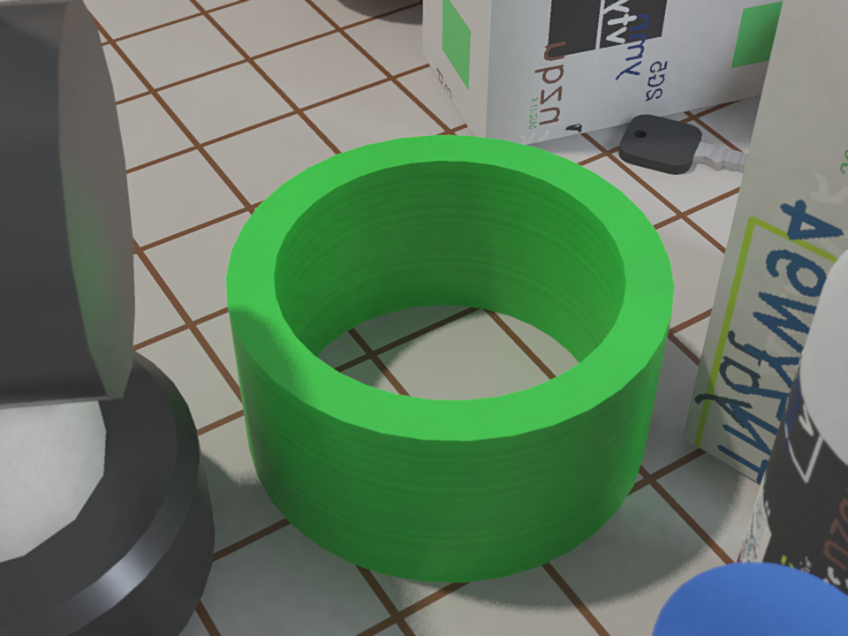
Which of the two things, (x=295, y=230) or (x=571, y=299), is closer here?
(x=295, y=230)

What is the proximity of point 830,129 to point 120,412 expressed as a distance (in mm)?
150

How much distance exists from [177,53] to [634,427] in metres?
0.227

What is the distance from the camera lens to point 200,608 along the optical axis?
0.266 metres

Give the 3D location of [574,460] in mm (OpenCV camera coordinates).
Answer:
(30, 29, 252)

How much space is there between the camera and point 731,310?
10.40 inches

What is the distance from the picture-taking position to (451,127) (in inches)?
15.25

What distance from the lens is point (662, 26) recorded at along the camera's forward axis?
1.202ft

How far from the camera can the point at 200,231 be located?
0.352 m

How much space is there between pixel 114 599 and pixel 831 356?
13.5cm

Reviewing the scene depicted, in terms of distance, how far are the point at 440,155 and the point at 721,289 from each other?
76 millimetres

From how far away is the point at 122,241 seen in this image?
225mm

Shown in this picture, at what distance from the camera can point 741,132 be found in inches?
15.20

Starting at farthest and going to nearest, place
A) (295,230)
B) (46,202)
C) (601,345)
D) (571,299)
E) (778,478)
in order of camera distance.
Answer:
(571,299), (295,230), (601,345), (778,478), (46,202)

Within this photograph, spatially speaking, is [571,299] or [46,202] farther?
[571,299]

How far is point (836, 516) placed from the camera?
0.616 ft

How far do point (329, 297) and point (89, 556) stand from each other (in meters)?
0.100

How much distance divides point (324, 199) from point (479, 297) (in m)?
0.058

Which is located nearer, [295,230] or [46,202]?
[46,202]

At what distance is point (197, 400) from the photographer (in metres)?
0.307

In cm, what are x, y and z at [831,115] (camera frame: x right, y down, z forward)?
(7.2, -3.6, 22.2)

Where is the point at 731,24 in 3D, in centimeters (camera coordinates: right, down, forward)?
(9.2, -8.8, 37.4)

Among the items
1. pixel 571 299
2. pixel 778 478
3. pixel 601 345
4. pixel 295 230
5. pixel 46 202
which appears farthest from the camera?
pixel 571 299
